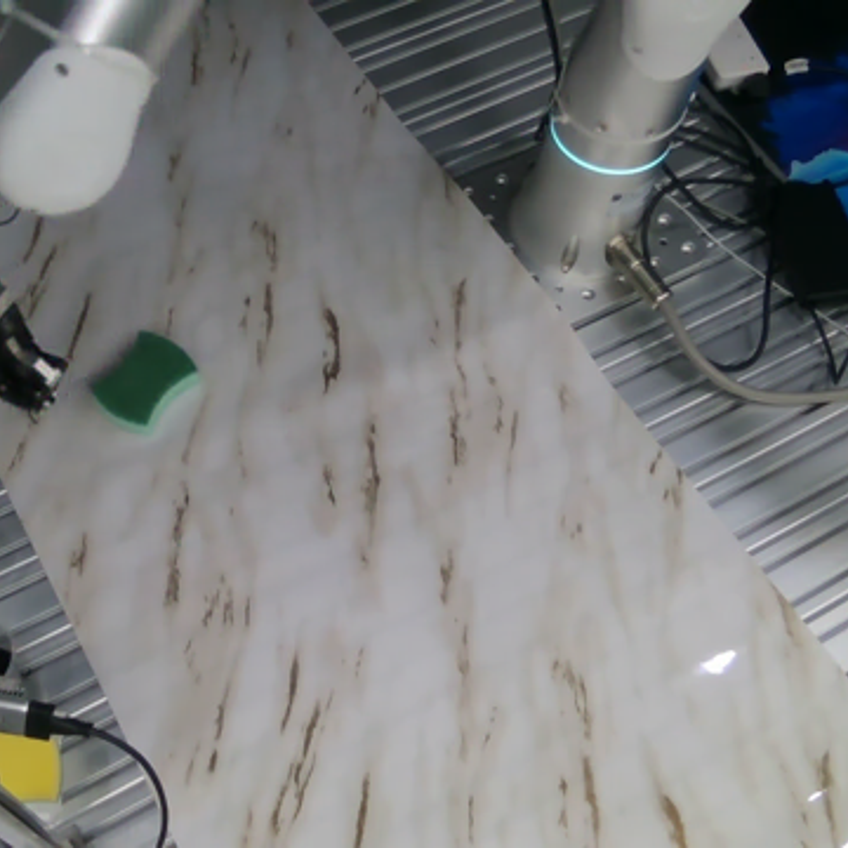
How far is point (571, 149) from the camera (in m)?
1.080
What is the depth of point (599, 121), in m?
1.029
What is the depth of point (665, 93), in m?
0.990
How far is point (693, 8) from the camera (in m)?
0.896
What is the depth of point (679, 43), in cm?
93.2
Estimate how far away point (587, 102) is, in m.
1.023
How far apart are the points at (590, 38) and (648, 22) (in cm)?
9.0
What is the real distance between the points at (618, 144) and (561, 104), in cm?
6.9
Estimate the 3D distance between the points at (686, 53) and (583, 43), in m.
0.098
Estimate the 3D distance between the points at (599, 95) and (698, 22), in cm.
11.6
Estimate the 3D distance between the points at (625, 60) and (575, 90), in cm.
7.6
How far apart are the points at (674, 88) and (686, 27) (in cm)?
8.1
